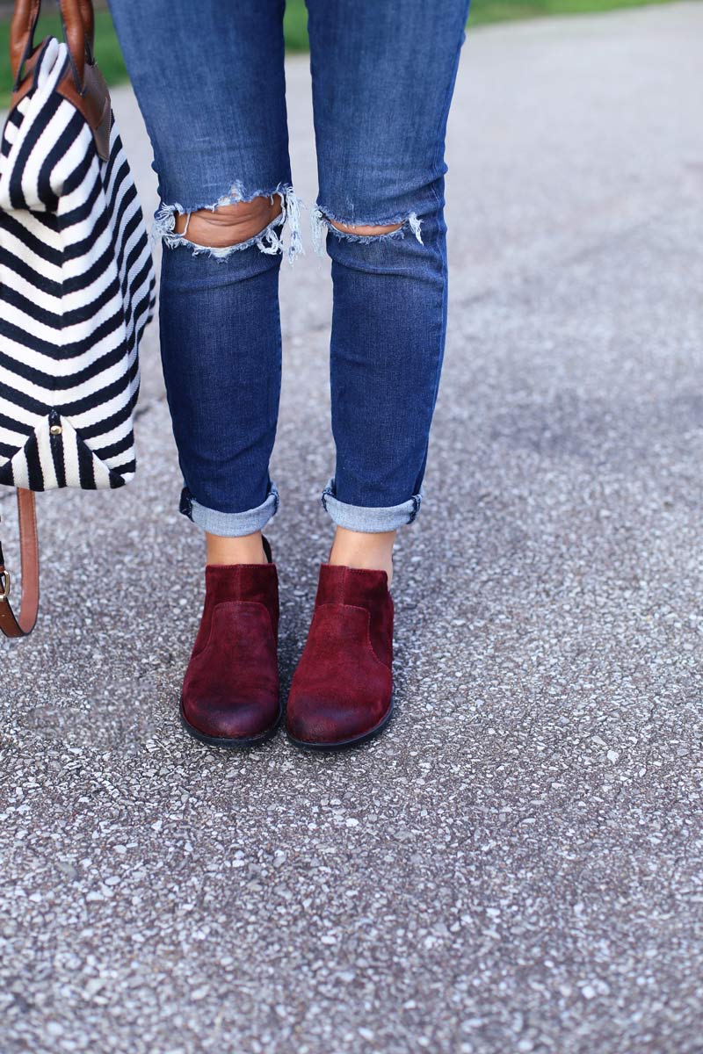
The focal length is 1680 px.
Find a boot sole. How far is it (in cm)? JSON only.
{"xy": [344, 741], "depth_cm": 162.0}
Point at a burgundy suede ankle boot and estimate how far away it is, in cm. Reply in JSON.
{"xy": [235, 657], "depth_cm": 167.2}
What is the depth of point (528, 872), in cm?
149.2
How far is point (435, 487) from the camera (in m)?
2.181
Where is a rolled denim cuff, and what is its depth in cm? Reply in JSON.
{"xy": [370, 513], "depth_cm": 170.3}
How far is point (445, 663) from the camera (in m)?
1.788
